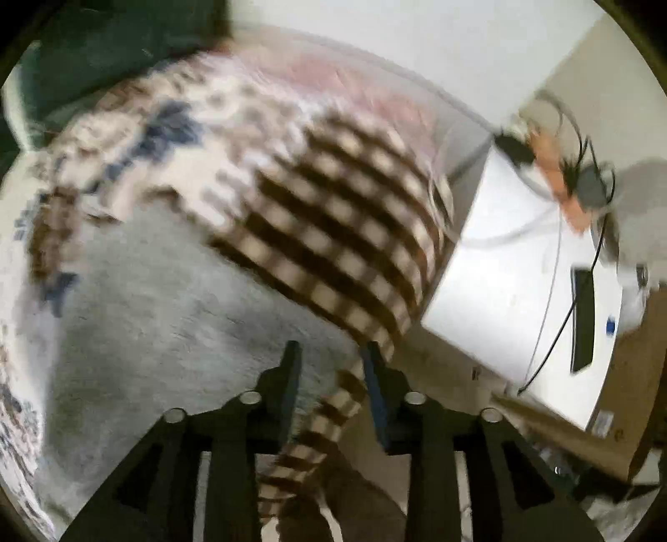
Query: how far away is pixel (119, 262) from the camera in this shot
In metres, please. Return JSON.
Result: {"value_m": 0.166}
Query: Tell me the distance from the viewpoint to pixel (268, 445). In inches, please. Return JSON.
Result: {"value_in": 2.5}
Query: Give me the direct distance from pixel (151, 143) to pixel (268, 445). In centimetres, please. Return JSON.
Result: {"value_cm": 29.4}
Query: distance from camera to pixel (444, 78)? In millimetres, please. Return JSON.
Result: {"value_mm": 266}
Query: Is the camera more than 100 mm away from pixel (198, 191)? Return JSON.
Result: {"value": true}
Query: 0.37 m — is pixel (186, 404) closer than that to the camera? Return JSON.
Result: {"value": true}
